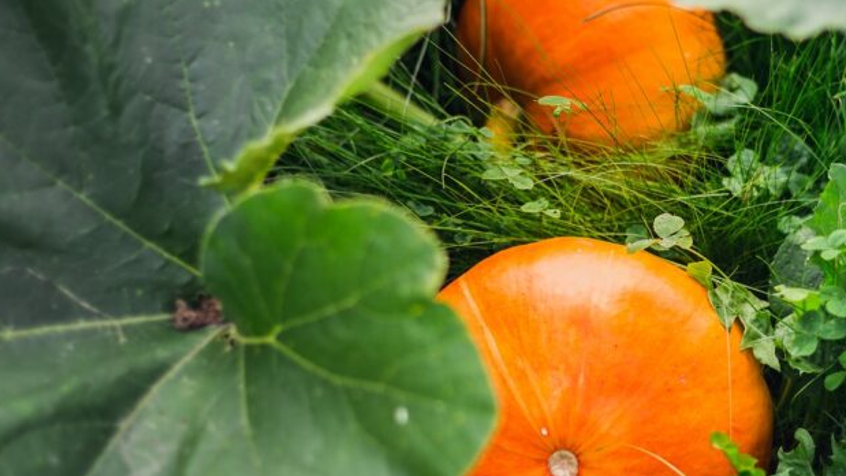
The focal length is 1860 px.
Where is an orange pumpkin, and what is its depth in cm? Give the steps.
Position in the image: (600, 386)
Edge pixels: (439, 297), (766, 447)
Apparent size = √((766 - 439)² + (447 - 297)²) = 360 px
True size ≈ 23.9 cm
Distance = focal length × true size / apparent size = 1860 × 23.9 / 360 = 123.5 cm
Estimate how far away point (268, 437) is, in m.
1.05
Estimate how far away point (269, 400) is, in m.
1.06
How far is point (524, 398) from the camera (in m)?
1.22
